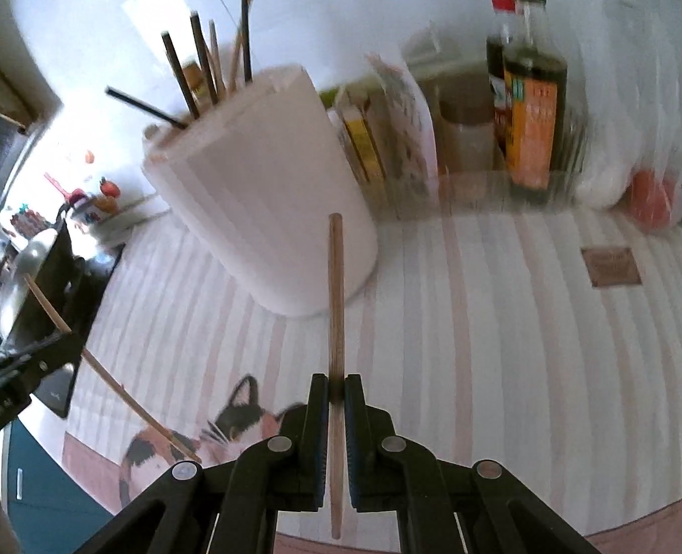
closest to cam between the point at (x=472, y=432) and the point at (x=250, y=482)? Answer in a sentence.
I'd say the point at (x=250, y=482).
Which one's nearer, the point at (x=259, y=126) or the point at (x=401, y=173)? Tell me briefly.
Should be the point at (x=259, y=126).
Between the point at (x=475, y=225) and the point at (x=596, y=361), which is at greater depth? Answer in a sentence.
The point at (x=475, y=225), it's more distant.
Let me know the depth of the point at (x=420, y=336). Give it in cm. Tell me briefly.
About 25.6 centimetres from the camera.
